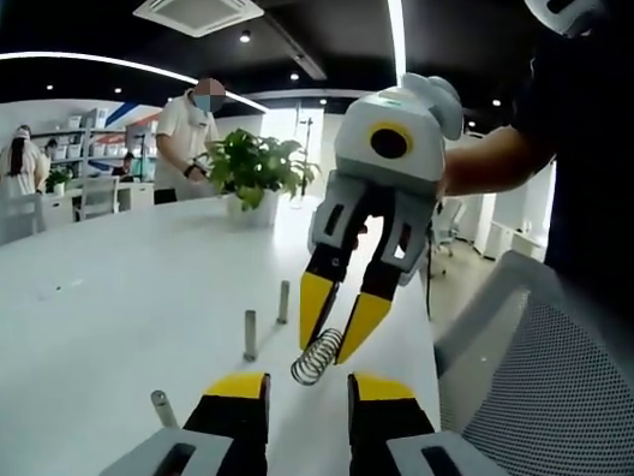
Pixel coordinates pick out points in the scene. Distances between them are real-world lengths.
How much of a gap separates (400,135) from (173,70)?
5328mm

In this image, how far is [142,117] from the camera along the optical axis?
12.720ft

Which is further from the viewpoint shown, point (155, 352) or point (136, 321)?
point (136, 321)

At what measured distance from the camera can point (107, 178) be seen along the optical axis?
75.40 inches

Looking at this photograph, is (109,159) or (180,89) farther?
(180,89)

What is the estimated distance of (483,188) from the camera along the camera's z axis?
266 mm

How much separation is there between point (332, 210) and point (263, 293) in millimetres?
261

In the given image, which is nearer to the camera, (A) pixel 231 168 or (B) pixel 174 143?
(A) pixel 231 168

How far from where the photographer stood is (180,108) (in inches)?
47.53

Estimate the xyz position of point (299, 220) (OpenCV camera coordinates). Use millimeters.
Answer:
(-71, -71, 1028)

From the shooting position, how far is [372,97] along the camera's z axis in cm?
13.7

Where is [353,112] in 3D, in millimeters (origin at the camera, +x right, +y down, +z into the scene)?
(23, -78, 142)

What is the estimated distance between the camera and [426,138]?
0.446 ft

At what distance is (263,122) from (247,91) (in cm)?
94.5

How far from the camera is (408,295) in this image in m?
0.456

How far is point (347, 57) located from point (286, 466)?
455.3 centimetres

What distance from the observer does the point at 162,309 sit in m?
0.303

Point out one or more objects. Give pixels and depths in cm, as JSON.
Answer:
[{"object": "pins", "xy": [250, 334], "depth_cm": 24.0}]
